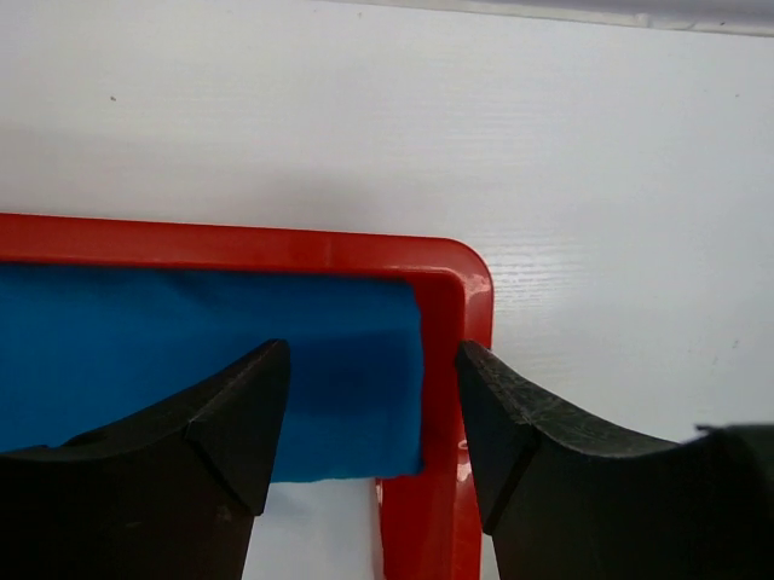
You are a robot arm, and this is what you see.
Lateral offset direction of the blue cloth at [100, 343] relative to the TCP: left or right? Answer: The answer is left.
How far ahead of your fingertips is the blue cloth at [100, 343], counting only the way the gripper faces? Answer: Roughly 10 mm ahead of the tips.
